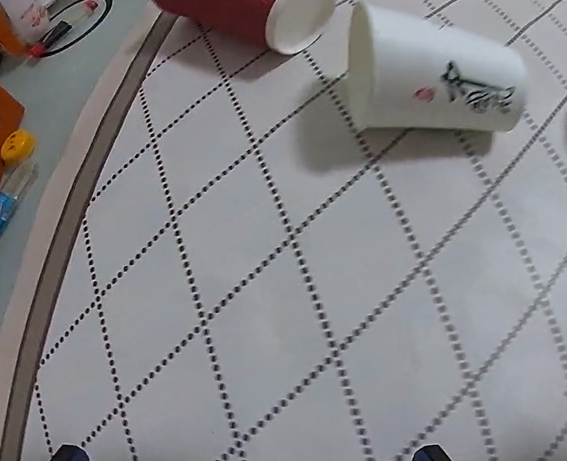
depth to the cat drawing seen at x=479, y=92 (centimetres) ... 18
less depth (the patterned tablecloth seen at x=246, y=279 vs pixel x=203, y=429) ... pixel x=203, y=429
range to pixel x=11, y=346 (centimetres) ... 22
measured distance the patterned tablecloth seen at x=246, y=279 to the cat drawing seen at x=479, y=92 (centimetres) ... 16
camera depth of pixel x=465, y=155 (centimetres) ... 22
